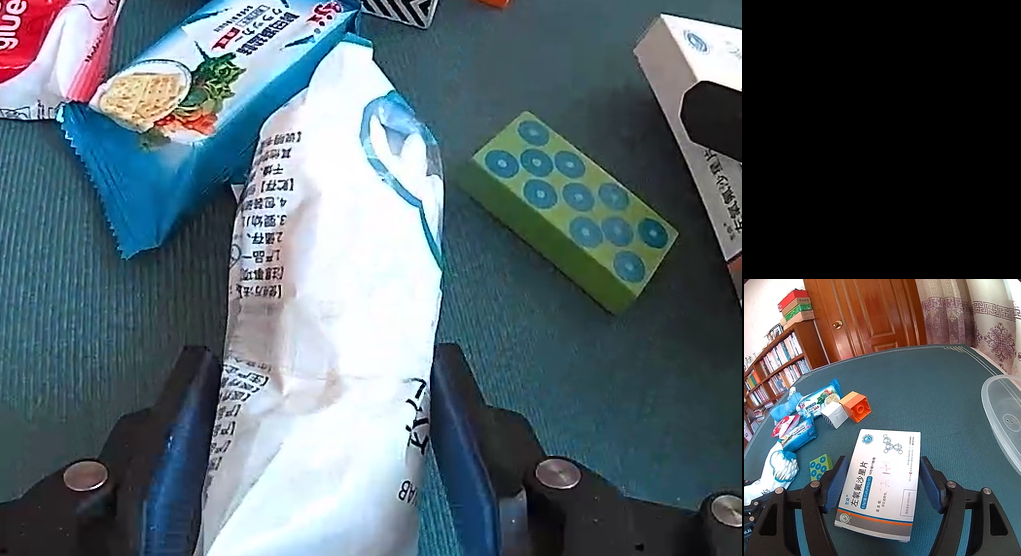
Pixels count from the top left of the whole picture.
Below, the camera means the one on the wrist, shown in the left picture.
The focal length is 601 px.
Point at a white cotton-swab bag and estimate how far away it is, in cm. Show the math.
Pixel: (332, 299)
Edges: (219, 394), (427, 416)
Size in the image = √((427 − 219)² + (416 − 394)²) = 209 px
Physical size ≈ 3.5 cm
Distance from the camera = focal length × physical size ÷ size in the image = 601 × 3.5 ÷ 209 = 10.1 cm
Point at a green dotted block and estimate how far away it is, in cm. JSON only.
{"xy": [571, 207], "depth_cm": 15.1}
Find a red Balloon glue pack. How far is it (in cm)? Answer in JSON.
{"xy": [12, 51], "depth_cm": 16.1}
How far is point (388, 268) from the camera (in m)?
0.101
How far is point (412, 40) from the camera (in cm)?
20.7
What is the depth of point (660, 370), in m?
0.139
